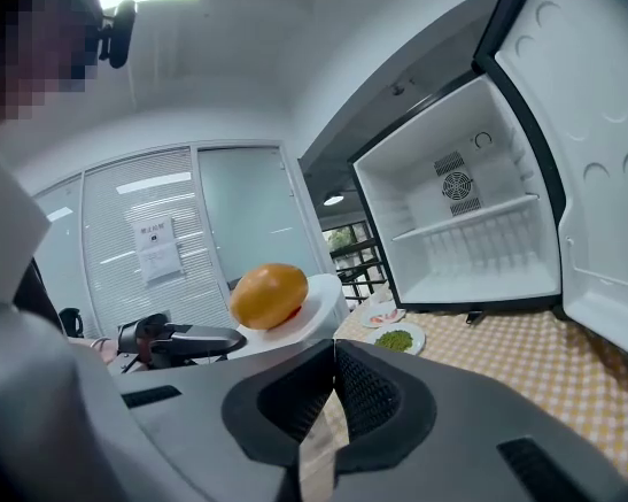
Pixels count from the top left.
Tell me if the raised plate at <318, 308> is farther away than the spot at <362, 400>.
Yep.

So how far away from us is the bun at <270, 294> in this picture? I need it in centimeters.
15.4 centimeters.

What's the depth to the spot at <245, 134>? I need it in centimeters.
163.7 centimeters.

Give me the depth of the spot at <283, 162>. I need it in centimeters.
185.0 centimeters.

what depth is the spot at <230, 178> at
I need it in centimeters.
154.5 centimeters.

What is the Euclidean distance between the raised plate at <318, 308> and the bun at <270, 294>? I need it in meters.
0.047 meters.

